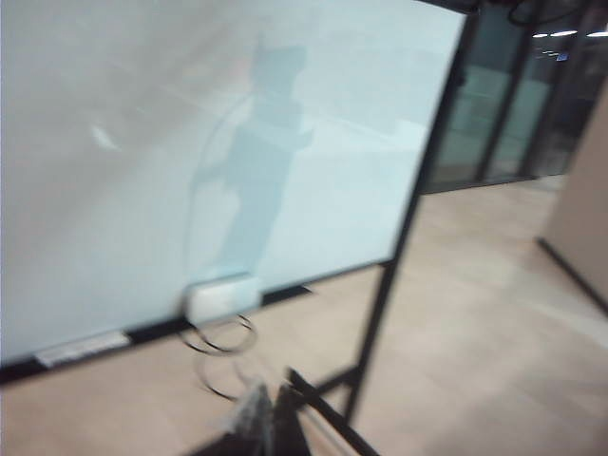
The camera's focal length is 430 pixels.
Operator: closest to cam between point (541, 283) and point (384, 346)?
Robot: point (384, 346)
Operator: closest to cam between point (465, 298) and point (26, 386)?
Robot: point (26, 386)
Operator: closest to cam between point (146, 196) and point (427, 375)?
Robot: point (146, 196)
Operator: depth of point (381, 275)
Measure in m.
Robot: 1.09
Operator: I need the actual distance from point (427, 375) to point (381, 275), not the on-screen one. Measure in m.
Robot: 0.85
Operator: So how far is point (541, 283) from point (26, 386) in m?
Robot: 2.76
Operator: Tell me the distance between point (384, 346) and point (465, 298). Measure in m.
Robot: 0.77
